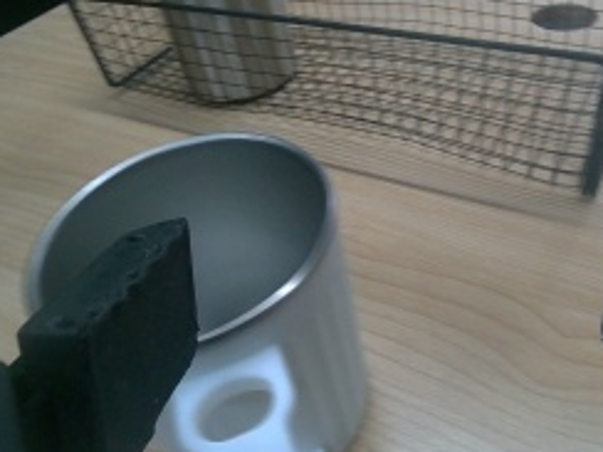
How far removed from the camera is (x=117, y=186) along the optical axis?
18.0 cm

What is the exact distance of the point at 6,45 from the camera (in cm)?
58.5

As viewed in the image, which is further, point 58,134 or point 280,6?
point 58,134

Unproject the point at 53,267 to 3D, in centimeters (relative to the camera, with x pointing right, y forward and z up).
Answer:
(-7.0, 16.0, -1.2)

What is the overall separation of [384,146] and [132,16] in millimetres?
381

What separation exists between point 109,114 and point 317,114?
169mm

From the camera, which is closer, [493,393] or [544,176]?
[493,393]

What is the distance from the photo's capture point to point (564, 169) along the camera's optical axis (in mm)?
280

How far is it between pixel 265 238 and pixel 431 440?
0.317 ft

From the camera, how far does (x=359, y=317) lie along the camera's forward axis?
0.792 ft

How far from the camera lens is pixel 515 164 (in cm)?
29.0

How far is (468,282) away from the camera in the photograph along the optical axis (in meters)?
0.242

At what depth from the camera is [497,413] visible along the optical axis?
19.7 centimetres

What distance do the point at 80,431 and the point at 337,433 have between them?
13.1cm

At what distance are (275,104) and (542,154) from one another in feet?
0.615

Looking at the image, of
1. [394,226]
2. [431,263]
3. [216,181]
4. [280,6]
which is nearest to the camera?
[216,181]

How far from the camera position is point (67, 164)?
38.8 cm

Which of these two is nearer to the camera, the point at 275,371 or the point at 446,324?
the point at 275,371

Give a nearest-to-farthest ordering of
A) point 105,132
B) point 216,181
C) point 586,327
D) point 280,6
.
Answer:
1. point 216,181
2. point 586,327
3. point 280,6
4. point 105,132

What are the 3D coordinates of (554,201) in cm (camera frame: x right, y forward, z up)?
(13.1, 26.5, 1.3)

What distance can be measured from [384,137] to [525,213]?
0.348 feet

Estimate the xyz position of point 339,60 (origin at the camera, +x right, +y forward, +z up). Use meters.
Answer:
(0.031, 0.415, 0.129)

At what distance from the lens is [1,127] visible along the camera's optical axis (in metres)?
0.448
